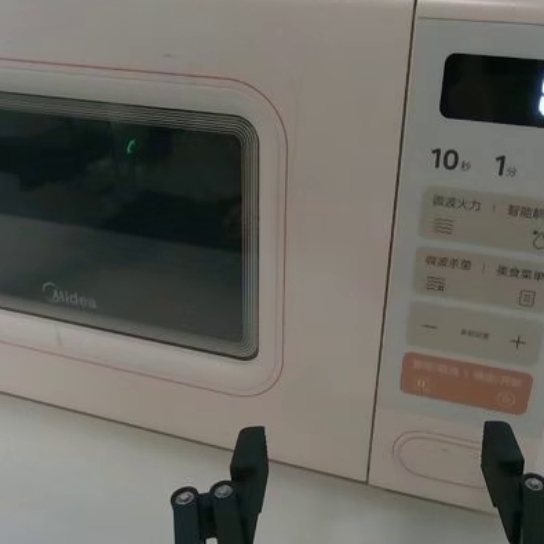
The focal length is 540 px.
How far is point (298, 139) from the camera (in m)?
0.23
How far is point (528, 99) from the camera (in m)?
0.20
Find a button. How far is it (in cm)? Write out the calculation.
Location: (474, 216)
Endpoints: (491, 245), (498, 194)
Apparent size = √((498 - 491)² + (245 - 194)²) = 51 px
Real size ≈ 2.1 cm
Depth = focal length · real size / apparent size = 540 · 2.1 / 51 = 22.2 cm
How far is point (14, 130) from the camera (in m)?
0.26
